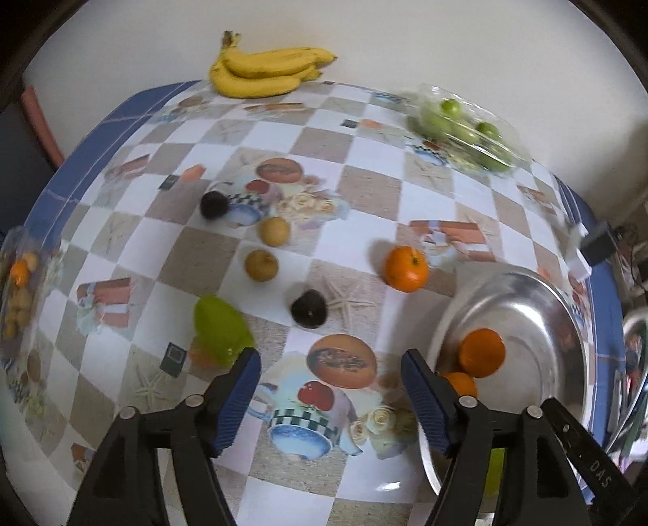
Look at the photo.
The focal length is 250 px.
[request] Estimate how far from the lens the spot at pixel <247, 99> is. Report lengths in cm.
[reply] 31.3 cm
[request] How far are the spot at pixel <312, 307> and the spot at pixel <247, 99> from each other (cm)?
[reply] 37.5 cm
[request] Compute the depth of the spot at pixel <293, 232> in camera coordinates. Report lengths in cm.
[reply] 21.6 cm
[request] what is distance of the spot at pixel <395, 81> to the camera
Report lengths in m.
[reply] 0.329 m
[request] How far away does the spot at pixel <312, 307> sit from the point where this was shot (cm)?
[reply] 17.1 cm
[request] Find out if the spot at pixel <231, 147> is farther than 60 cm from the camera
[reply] nope
